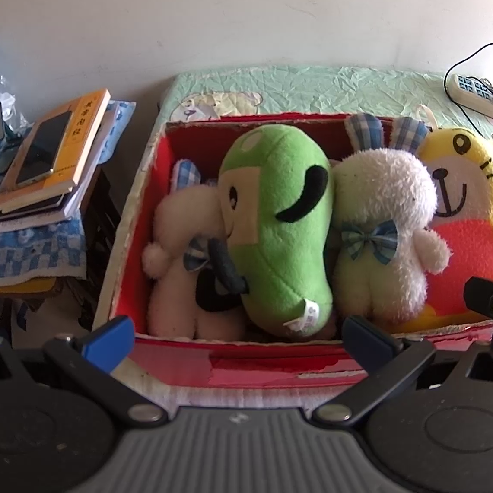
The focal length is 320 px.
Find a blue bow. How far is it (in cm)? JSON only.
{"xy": [383, 236], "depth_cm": 19.1}
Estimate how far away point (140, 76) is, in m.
0.617
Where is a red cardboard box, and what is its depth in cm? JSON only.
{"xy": [182, 364], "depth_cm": 18.9}
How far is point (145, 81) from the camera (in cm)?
62.9
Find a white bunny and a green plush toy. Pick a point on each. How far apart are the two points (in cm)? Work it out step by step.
White bunny: pixel (386, 200), depth ~ 18.1 cm
Green plush toy: pixel (275, 180), depth ~ 17.6 cm
Gap in the image plane ~ 6.9 cm
Depth gap = 18.1 - 17.6 = 0.5 cm
Distance = sqrt(gap in the image plane**2 + depth gap**2) = sqrt(6.9**2 + 0.5**2) = 6.9 cm
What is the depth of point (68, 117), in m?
0.478
